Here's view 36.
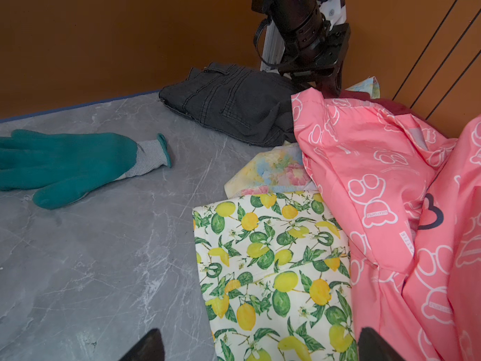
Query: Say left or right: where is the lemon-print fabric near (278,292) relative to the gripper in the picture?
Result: Right.
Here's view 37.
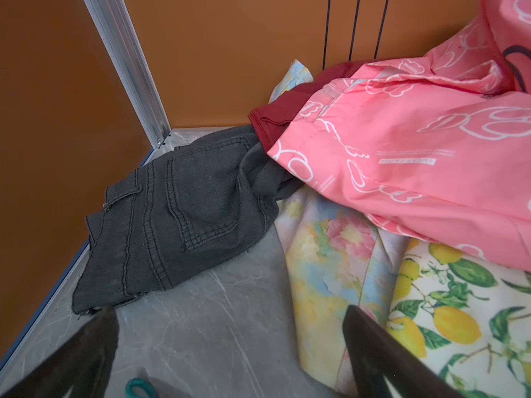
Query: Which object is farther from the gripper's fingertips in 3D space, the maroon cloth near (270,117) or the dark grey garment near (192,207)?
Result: The maroon cloth.
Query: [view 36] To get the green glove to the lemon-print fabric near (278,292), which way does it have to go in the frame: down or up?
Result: Down.
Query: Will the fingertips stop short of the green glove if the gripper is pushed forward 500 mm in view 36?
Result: No.
